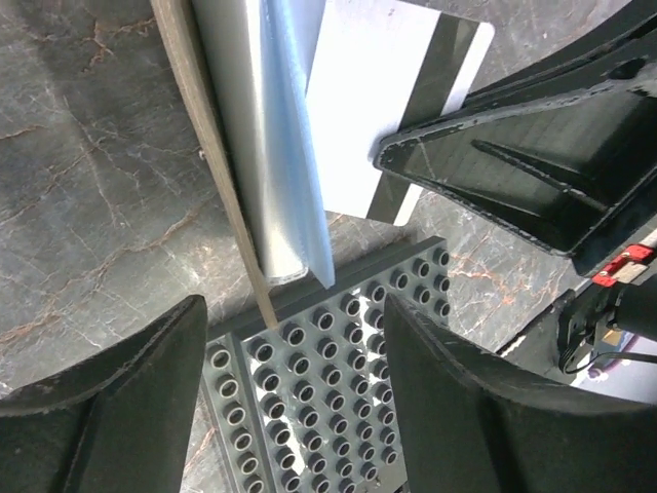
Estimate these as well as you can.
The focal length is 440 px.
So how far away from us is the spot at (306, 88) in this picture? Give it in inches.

~6.0 in

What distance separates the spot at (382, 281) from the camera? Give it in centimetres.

~22.0 cm

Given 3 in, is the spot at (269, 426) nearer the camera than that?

no

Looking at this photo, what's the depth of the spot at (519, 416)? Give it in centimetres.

~5.9 cm

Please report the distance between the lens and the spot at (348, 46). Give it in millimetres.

~145 mm

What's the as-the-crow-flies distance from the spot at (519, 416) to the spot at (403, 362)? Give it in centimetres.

~6.2 cm

